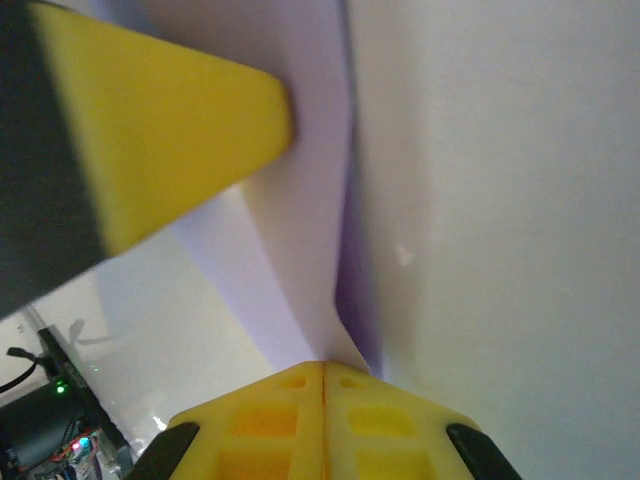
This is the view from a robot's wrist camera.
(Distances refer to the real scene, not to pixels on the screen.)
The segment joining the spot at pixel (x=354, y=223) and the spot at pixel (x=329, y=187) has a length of 0.009 metres.
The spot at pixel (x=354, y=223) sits 0.078 metres from the camera.
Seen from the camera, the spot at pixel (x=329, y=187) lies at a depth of 0.079 metres.
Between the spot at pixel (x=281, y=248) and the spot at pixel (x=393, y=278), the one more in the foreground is the spot at pixel (x=393, y=278).
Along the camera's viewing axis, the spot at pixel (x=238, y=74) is 0.069 metres out.
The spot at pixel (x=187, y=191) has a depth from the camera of 0.064 metres.
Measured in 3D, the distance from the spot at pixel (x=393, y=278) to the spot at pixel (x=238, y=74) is 0.047 metres.
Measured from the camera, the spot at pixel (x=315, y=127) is 0.077 metres away.
